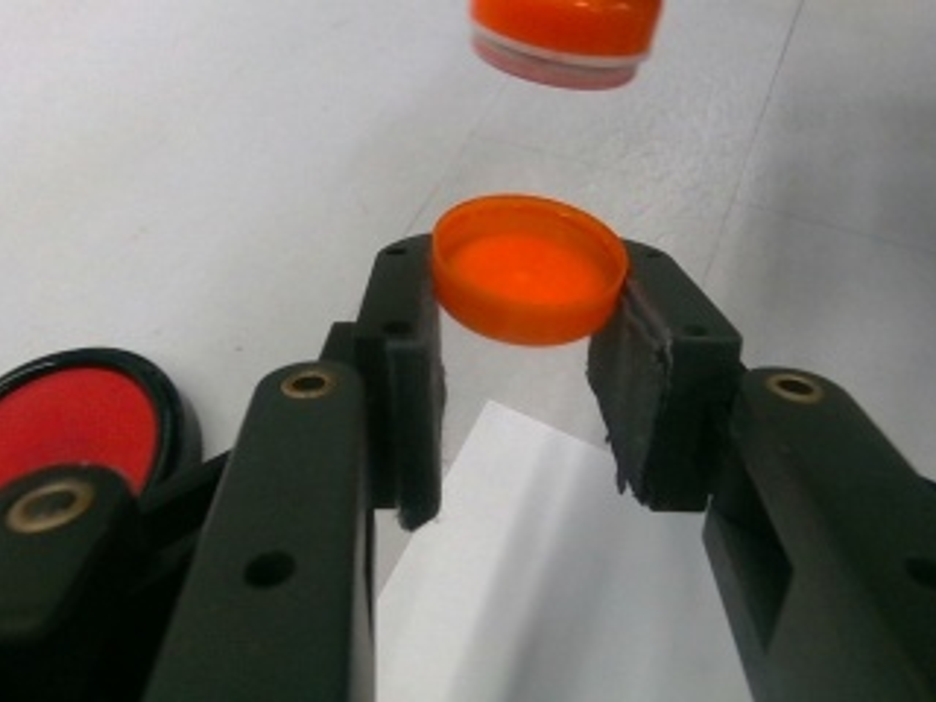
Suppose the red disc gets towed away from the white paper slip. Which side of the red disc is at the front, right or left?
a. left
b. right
a
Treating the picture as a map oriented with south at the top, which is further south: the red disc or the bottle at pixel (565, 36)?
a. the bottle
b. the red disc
a
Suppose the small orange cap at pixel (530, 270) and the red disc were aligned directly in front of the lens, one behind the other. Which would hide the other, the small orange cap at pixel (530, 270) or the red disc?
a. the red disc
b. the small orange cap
b
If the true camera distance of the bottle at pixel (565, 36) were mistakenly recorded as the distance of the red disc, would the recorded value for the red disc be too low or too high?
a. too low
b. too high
a
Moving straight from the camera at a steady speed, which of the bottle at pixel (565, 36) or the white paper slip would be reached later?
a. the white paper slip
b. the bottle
a
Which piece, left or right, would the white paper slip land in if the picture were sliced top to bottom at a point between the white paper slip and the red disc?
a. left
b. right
b
